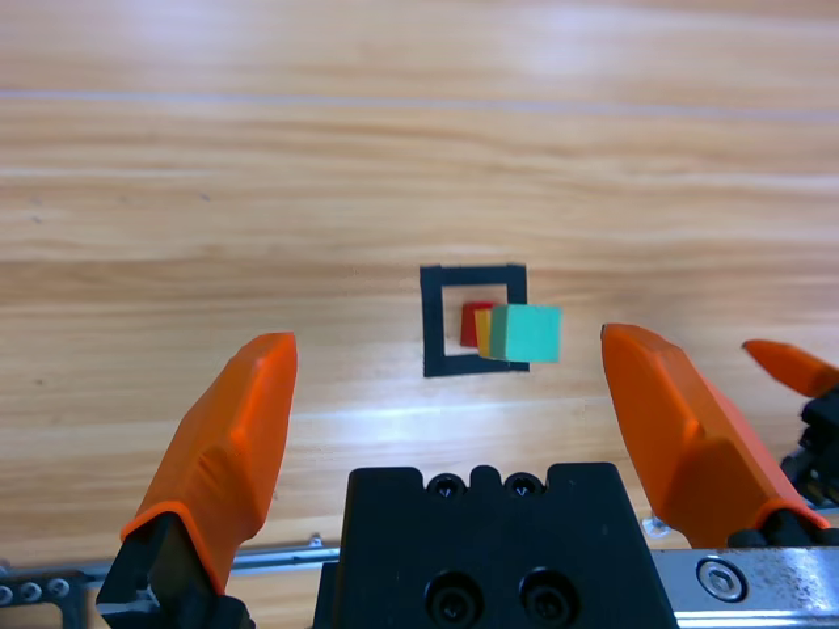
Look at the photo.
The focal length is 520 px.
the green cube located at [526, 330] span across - 5.0 cm
